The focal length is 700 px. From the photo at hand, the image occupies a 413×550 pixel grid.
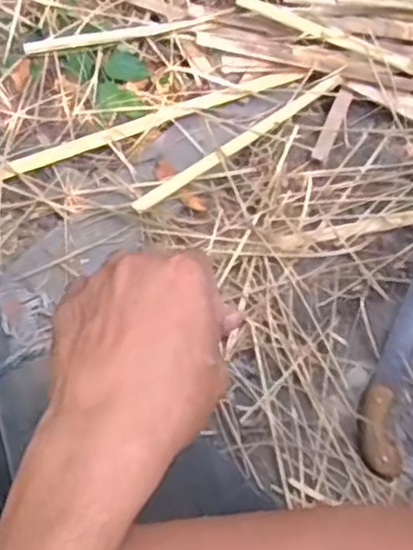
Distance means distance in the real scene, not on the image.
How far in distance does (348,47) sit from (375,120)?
4.19 inches

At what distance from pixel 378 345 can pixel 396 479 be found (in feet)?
0.48

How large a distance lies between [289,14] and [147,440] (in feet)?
2.58

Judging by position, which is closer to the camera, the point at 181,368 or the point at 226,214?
the point at 181,368

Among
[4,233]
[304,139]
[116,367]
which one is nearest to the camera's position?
[116,367]

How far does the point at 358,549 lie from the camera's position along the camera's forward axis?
0.35m

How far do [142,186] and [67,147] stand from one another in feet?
0.40

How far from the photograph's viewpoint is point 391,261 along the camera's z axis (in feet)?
2.96

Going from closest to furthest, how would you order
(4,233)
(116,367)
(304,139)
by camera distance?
(116,367) → (4,233) → (304,139)

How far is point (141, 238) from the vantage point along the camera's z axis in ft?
2.85

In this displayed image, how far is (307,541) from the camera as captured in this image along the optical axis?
1.164 ft

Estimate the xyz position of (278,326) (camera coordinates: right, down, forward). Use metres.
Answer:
(0.082, 0.057, 0.855)

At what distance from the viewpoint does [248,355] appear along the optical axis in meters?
0.84

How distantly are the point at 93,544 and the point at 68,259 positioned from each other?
61.3cm

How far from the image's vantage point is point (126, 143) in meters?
0.90

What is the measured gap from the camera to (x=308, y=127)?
958 mm

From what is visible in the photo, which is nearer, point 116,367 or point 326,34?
point 116,367

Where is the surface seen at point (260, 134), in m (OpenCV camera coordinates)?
(0.067, -0.179, 0.881)

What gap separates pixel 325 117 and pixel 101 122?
1.011ft

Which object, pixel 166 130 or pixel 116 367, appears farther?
pixel 166 130

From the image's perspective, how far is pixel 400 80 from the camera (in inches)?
37.94

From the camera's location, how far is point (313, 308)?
34.31 inches

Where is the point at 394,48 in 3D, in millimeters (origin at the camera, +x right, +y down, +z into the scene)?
(251, -308, 949)
